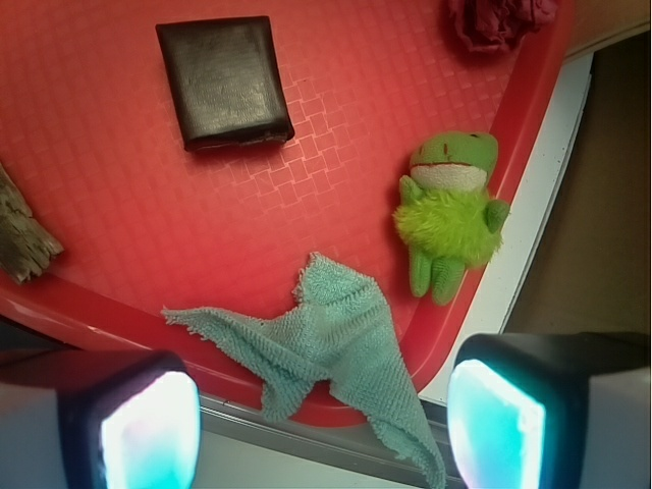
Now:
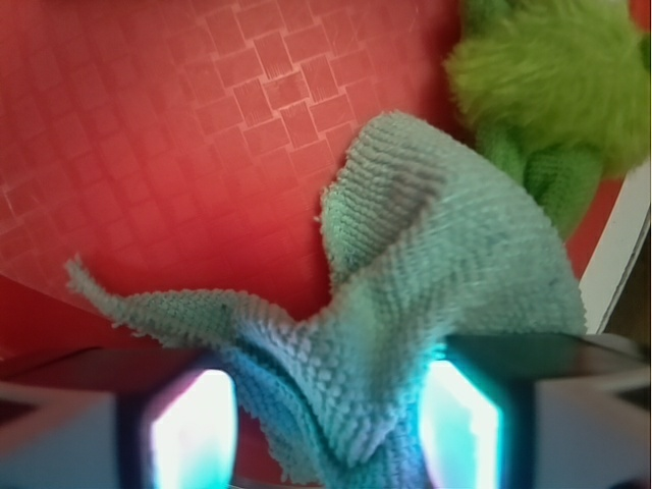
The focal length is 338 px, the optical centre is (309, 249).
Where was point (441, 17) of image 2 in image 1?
[392, 187]
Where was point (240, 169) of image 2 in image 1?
[293, 263]
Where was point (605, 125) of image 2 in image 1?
[461, 250]
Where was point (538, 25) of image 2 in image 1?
[431, 206]
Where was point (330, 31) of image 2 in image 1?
[338, 196]
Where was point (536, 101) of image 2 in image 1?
[430, 240]
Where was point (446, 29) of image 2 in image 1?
[395, 192]
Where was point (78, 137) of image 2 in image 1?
[216, 247]
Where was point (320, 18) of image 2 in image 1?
[333, 191]
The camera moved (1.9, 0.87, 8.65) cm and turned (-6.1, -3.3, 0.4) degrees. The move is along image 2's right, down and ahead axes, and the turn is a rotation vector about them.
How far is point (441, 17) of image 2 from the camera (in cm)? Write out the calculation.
Same point in image 1: (392, 187)
Lens distortion: too large to triangulate
Depth by eye ≈ 8.3 cm
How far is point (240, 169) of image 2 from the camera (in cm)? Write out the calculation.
Same point in image 1: (293, 263)
Lens distortion: small
With the camera's turn undone = (293, 263) rotated by (6.1, 3.3, -0.4) degrees = (312, 227)
Parallax in x = 312 − 240 = 72 px
Pixels from centre = 312 − 309 = 3 px
Depth = (focal length × move right − pixels from centre × move ahead) / parallax = (338 × 1.9 − 3 × 8.65) / 72 = (642.2 − 25.95) / 72 = 616.25 / 72 = 8.6 cm
